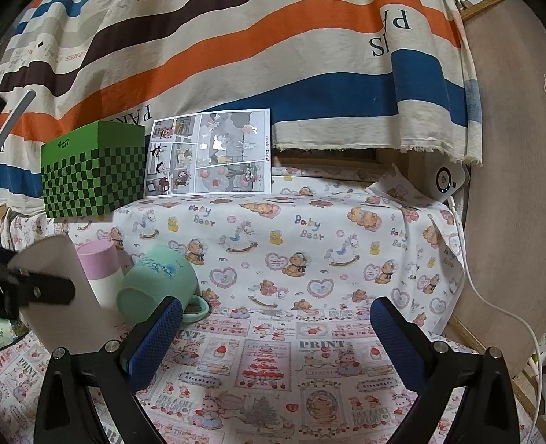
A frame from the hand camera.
Measure pixel (467, 270) to pixel (300, 333), straight line. Give it in cm. Just the number. 26.5
Measure pixel (343, 91) to pixel (426, 283), straight line. Give it in cm. Just the number. 31.2
Measure pixel (228, 84) to pixel (172, 321), straight line. Give it in cm. Just the number. 40.0
how far away is pixel (237, 230) from the camera in this shot
Give it in cm. Just the number. 27.1
Check: pixel (343, 91) nearer than 60 centimetres to camera? Yes.
Next: depth of pixel (228, 84) minus depth of pixel (426, 283). Give it in cm. Just the number. 6.6
By how much does the camera's distance to pixel (467, 270) exceed its distance to pixel (172, 321)? Give it in cm. Just the number. 14.5
